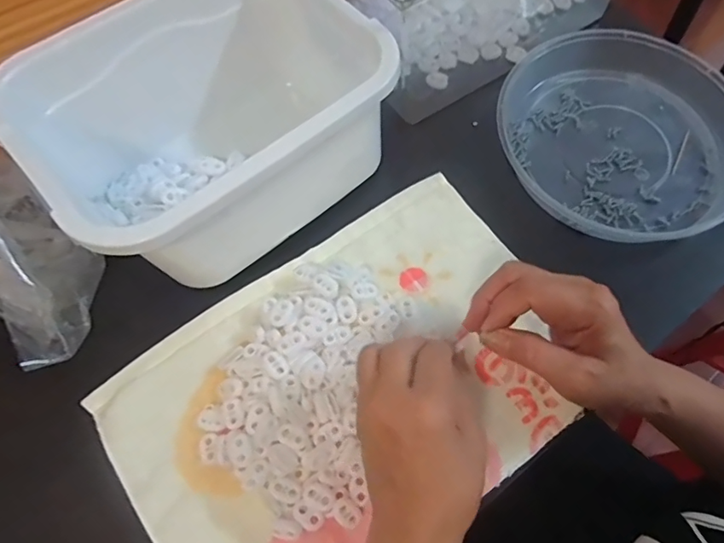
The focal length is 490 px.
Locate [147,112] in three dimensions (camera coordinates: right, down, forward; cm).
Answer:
(-17.9, -13.7, 47.2)

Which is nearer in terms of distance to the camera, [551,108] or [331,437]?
[331,437]

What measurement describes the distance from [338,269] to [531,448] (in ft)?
0.678

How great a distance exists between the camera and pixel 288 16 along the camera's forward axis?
1.472ft

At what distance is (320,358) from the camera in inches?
14.70

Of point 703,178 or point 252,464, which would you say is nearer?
point 252,464

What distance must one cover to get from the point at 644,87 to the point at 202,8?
0.422 metres

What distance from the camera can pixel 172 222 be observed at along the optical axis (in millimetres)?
361

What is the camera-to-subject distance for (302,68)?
0.490m

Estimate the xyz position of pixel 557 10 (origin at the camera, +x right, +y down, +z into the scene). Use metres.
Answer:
(0.223, -0.294, 0.535)

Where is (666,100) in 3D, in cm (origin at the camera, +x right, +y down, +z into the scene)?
(31.6, -17.8, 46.8)

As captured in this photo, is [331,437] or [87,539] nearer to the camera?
[331,437]

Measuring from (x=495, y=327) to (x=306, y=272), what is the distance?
178mm

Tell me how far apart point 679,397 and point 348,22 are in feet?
1.193

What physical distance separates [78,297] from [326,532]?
25.5cm

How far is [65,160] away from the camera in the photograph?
44.1 centimetres

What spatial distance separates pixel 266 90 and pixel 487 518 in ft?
1.557

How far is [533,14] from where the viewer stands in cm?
53.0

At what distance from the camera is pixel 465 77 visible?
51.1 centimetres

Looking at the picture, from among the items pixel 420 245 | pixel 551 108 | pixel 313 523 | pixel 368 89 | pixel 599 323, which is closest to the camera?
pixel 599 323

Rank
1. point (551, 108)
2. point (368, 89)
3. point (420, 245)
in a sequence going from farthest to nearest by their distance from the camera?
point (551, 108) → point (420, 245) → point (368, 89)

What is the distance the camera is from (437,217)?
16.93 inches

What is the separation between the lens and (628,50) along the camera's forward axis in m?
0.476
